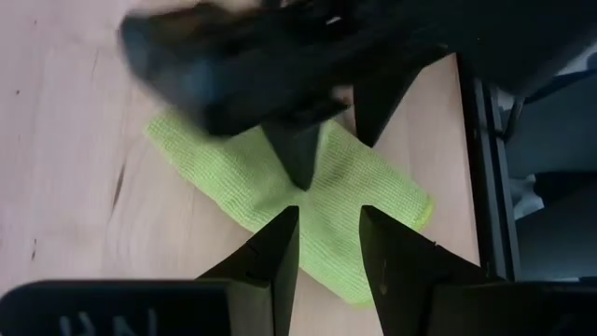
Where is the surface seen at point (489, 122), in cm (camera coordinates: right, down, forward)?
(14.2, -3.6, 22.6)

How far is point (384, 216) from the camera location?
95 millimetres

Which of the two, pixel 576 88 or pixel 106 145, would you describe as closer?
pixel 106 145

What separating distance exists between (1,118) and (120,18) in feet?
0.298

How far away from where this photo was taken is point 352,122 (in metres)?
0.206

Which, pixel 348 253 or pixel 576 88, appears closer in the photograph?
pixel 348 253

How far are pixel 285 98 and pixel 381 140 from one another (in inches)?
5.14

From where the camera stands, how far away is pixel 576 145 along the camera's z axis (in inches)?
20.88

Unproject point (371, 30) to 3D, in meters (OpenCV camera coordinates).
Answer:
(0.025, -0.049, 0.105)

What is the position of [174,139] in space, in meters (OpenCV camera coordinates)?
(-0.063, -0.016, 0.151)

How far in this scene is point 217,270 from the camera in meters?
0.063

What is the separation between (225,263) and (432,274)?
0.142ft

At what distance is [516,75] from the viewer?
90 millimetres

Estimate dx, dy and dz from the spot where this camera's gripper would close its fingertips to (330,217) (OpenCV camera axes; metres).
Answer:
(0.006, 0.007, 0.057)

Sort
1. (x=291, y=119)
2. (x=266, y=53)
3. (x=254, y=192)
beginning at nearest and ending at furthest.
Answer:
(x=266, y=53) < (x=291, y=119) < (x=254, y=192)

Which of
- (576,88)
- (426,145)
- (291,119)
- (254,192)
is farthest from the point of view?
(576,88)

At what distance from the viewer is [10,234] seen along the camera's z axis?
159 mm

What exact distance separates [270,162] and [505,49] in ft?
0.362

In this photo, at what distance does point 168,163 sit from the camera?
180 mm

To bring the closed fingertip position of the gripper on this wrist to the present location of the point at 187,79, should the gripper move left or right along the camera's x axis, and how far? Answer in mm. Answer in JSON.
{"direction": "left", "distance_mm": 37}

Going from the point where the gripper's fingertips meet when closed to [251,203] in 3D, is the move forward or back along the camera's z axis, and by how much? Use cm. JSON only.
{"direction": "forward", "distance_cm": 4.2}

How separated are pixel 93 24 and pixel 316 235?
0.193 metres

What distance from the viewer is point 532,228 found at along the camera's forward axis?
1.762 ft

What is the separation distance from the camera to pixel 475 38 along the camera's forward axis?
0.305 feet

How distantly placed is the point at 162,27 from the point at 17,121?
156 millimetres

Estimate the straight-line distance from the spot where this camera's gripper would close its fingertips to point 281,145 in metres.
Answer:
0.046

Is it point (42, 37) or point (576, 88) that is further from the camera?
point (576, 88)
